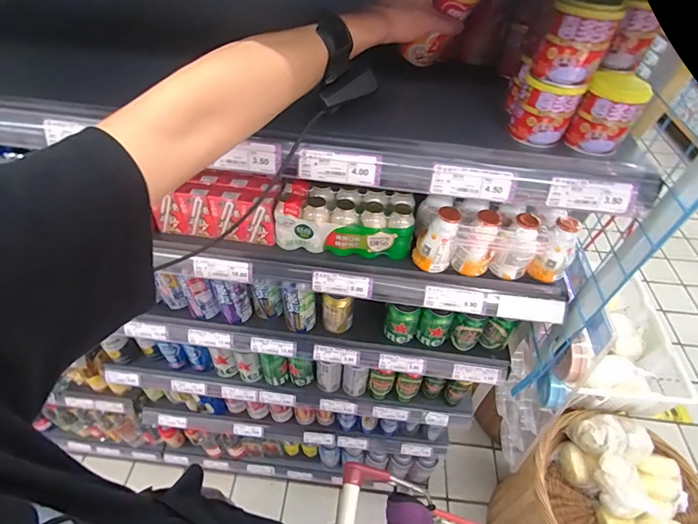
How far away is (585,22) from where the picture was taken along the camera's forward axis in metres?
0.37

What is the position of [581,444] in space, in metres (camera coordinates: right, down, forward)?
(0.647, 0.508, 1.067)

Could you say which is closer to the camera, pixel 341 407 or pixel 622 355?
pixel 341 407

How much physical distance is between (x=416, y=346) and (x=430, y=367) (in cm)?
5.7

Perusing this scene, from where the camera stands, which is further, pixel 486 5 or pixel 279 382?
pixel 279 382

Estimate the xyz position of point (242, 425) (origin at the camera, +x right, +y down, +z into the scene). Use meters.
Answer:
(-0.341, 0.525, 1.228)

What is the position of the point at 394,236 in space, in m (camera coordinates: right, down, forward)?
(0.070, -0.040, 0.591)

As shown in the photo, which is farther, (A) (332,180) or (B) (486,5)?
(B) (486,5)

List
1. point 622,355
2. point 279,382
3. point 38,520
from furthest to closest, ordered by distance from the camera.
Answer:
point 622,355 > point 279,382 > point 38,520

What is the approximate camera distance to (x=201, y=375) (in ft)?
3.34

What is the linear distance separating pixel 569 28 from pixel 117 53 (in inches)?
23.08

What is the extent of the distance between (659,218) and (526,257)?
0.538ft

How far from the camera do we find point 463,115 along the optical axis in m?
0.59

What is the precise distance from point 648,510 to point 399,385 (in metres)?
0.69

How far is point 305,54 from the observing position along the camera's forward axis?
0.37 m

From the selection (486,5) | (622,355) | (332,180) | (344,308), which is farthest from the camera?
(622,355)

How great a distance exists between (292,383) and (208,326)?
0.30m

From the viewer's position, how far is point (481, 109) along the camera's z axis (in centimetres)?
61.0

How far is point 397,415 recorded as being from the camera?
3.299ft

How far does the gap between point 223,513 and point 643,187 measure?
2.300 feet

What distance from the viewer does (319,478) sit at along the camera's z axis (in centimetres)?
139.8

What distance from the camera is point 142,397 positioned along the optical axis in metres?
1.27

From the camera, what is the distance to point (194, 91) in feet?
1.04
